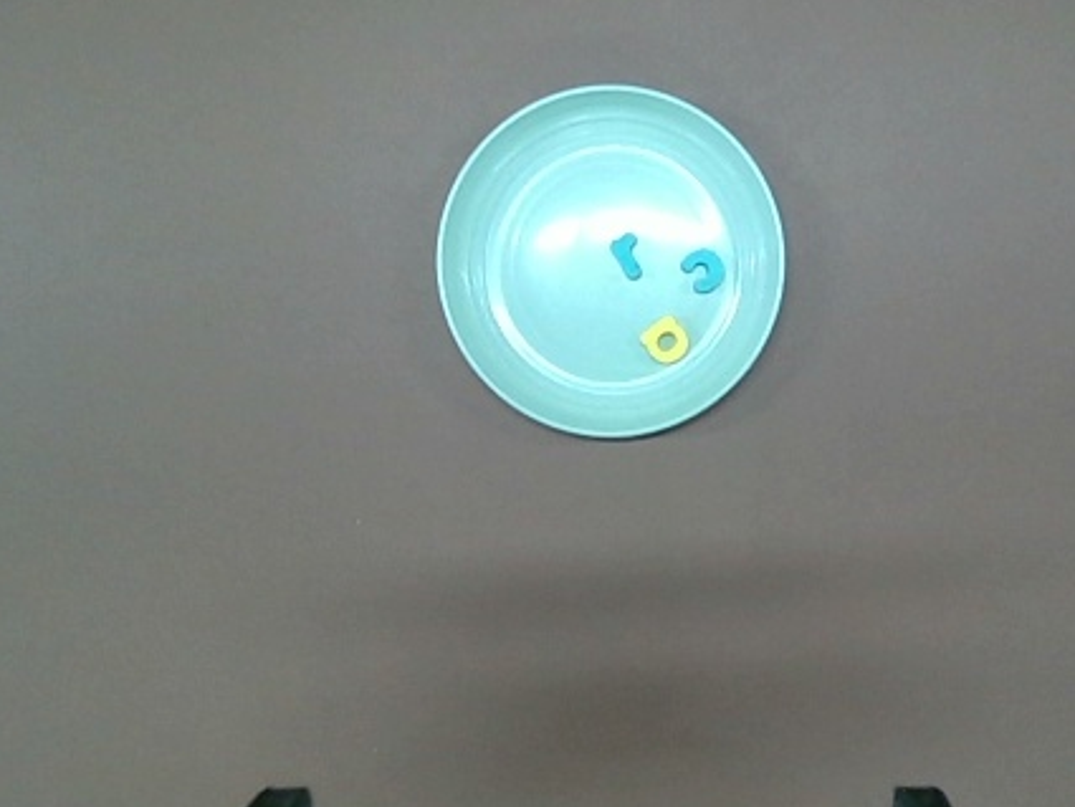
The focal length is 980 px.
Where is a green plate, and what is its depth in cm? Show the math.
Pixel: (613, 236)
Endpoints: (610, 87), (610, 436)
Span in the image = 436 - 87 = 349 px
True span: about 19.8 cm
Depth = focal length * true span / span in the image = 980 * 19.8 / 349 = 55.6 cm
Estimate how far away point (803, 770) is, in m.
0.611
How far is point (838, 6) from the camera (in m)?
0.565
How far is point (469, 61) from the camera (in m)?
0.569
